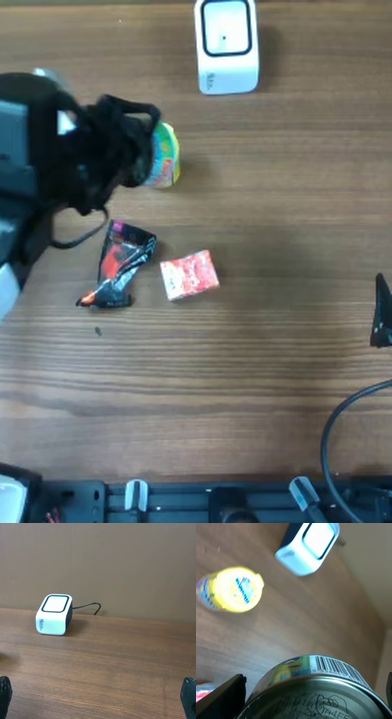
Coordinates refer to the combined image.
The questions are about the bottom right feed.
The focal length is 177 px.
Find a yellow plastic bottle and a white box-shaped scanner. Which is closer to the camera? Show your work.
Yellow plastic bottle: at (231, 589), depth ≈ 21.4 cm
White box-shaped scanner: at (307, 545), depth ≈ 35.6 cm
Depths: 21.4 < 35.6
Closer to the camera: yellow plastic bottle
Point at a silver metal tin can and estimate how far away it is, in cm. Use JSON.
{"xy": [316, 700], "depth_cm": 7.8}
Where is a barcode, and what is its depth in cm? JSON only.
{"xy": [332, 667], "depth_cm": 8.9}
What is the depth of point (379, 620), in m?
0.896
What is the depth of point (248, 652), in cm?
33.9
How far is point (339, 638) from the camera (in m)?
0.600
